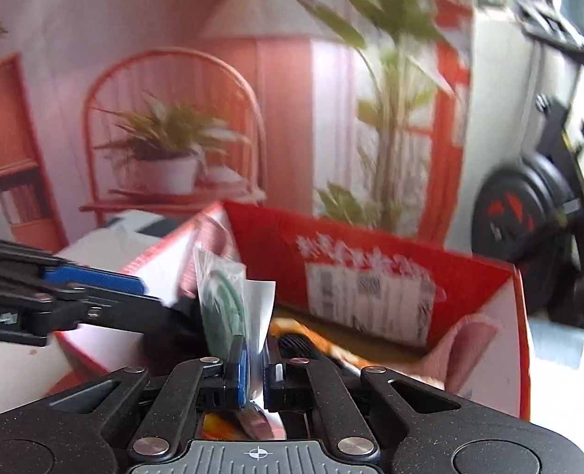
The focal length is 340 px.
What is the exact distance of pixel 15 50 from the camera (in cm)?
52.8

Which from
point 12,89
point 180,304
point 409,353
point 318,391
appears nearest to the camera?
point 318,391

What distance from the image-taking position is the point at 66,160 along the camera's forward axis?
0.700 metres

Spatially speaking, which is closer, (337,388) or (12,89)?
(337,388)

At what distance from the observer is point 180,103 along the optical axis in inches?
26.68

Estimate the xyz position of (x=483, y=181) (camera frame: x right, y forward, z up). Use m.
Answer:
(0.667, 1.067, 0.201)

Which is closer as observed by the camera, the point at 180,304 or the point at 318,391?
the point at 318,391

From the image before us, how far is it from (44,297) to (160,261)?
0.189 meters

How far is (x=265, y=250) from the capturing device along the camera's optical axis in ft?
1.219

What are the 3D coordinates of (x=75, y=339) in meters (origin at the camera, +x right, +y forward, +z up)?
(-0.151, 0.202, -0.071)

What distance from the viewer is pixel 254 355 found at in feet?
0.417

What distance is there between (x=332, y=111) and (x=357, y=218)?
270 mm

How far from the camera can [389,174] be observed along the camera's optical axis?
796 millimetres

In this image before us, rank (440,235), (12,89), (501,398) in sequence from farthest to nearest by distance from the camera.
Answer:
(440,235)
(12,89)
(501,398)

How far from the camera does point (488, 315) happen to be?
265mm

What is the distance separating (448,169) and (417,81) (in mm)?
235

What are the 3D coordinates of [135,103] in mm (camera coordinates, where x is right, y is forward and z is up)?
(-330, 662, 297)

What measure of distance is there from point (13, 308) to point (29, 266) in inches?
3.37

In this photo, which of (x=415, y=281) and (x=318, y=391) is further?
(x=415, y=281)

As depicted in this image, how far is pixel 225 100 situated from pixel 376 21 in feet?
1.210

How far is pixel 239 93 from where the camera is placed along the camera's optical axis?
68.4 cm

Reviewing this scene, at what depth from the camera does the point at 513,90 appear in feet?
3.294

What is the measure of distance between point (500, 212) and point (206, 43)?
950mm
